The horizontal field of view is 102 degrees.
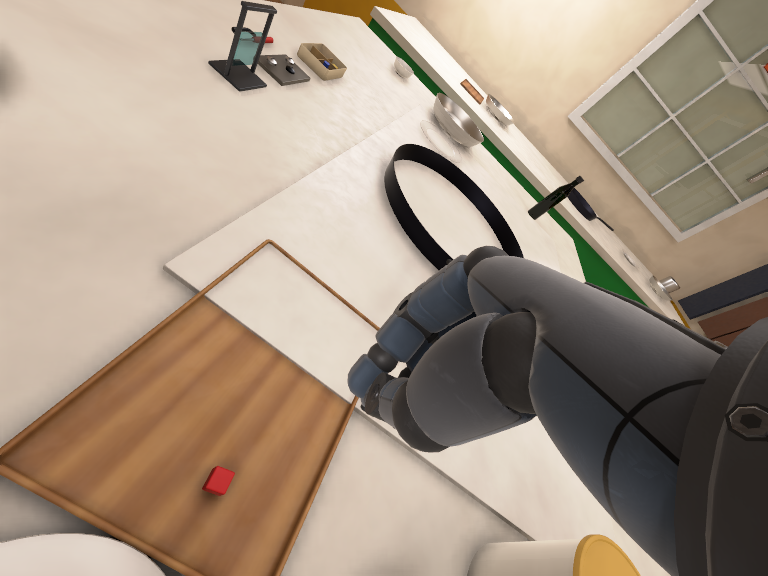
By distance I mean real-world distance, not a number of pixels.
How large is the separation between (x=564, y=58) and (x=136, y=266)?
165.16 inches

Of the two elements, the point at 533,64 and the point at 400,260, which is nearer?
the point at 400,260

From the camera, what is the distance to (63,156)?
434 mm

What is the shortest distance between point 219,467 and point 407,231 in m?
0.660

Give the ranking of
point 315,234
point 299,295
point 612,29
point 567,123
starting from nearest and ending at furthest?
1. point 299,295
2. point 315,234
3. point 612,29
4. point 567,123

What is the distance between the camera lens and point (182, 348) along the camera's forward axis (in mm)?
394

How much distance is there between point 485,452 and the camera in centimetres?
60.5

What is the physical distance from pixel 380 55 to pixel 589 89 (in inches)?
110.36

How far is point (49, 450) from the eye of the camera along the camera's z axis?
0.287 m

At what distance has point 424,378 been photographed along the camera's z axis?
84 millimetres

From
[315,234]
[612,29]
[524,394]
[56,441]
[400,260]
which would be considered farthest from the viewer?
[612,29]

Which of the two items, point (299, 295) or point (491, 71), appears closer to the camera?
point (299, 295)

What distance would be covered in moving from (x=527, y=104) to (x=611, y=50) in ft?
2.629

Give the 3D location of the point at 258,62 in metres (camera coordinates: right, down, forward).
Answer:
(-0.347, -0.624, 0.867)

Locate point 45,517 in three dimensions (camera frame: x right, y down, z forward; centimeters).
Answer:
(-29.2, 19.8, 27.0)

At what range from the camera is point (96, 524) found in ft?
0.898

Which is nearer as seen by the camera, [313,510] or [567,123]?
[313,510]

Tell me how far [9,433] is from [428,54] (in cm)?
311.2

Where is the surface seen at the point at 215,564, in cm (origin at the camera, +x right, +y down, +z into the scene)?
(-16.8, 27.6, 31.3)

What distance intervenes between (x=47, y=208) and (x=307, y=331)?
360mm

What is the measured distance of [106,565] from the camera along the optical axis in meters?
0.266

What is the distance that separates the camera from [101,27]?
0.598 m

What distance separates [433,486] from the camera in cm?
51.2
